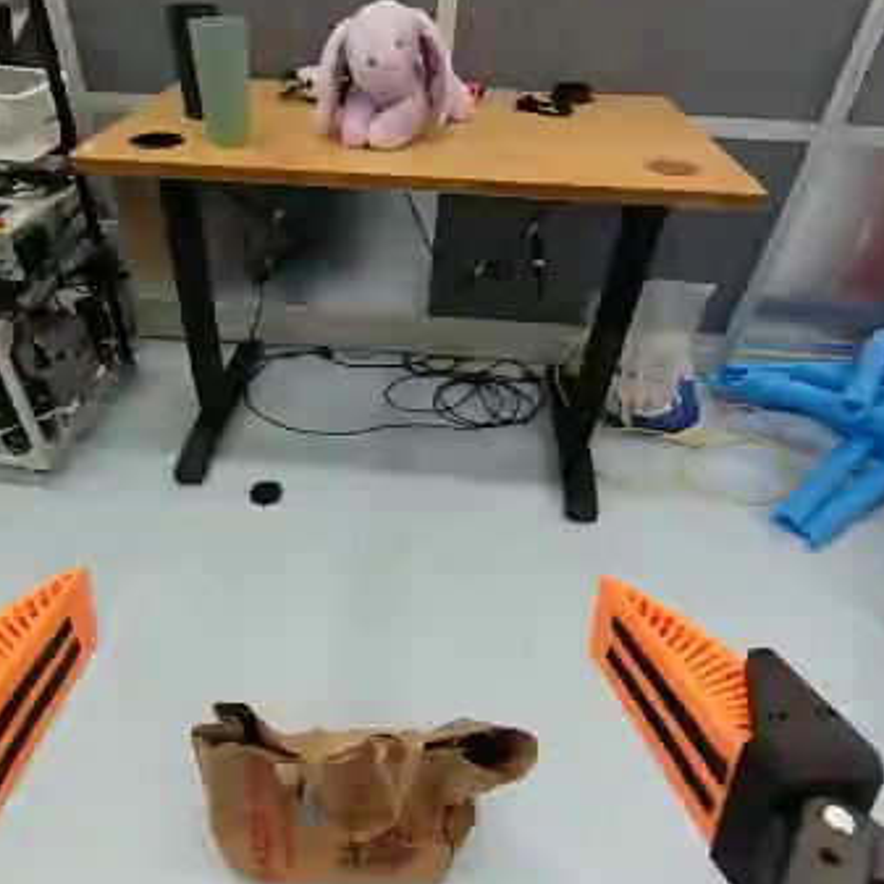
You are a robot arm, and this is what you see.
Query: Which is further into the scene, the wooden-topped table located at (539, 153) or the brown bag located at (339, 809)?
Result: wooden-topped table
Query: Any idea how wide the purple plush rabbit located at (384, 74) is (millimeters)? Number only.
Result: 241
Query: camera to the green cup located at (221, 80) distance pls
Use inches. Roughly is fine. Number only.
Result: 38
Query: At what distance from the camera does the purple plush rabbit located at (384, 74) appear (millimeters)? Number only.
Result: 971
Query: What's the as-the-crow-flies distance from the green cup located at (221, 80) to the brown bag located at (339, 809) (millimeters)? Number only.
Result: 1036
